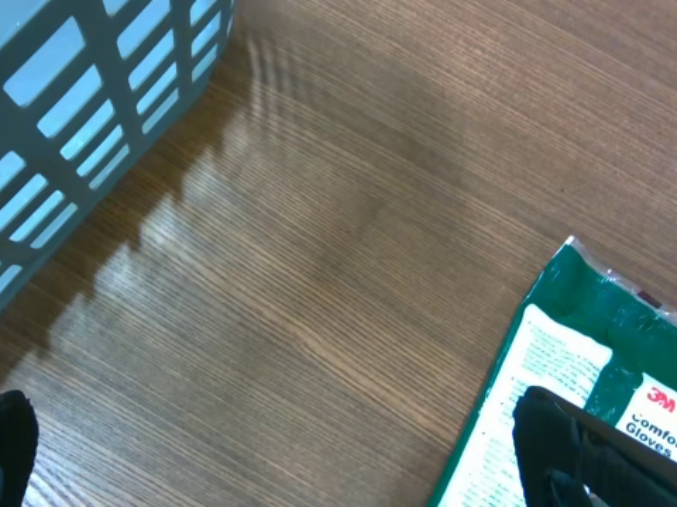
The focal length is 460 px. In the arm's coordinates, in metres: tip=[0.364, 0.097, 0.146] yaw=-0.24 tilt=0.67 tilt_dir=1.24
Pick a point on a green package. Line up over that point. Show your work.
Green package: pixel (600, 345)
Where the gripper would land: (254, 376)
Error right in the image ≈ 0.195 m
Error up in the image ≈ 0.019 m
Image right, in the arm's axes = (cos(yaw), sin(yaw)) = (cos(-0.24), sin(-0.24)) = (0.971, -0.238)
Image up, in the arm's axes = (-sin(yaw), cos(yaw)) = (0.238, 0.971)
Move = error right × image right + error up × image up = 0.195 × (0.971, -0.238) + 0.019 × (0.238, 0.971) = (0.194, -0.028) m
New position = tip + move = (0.364, 0.097) + (0.194, -0.028) = (0.558, 0.069) m
Length of the move = √(0.194² + (-0.028)²) = 0.196 m
Lined up to begin with (within 0.02 m)? 0.196 ≥ 0.02, so no
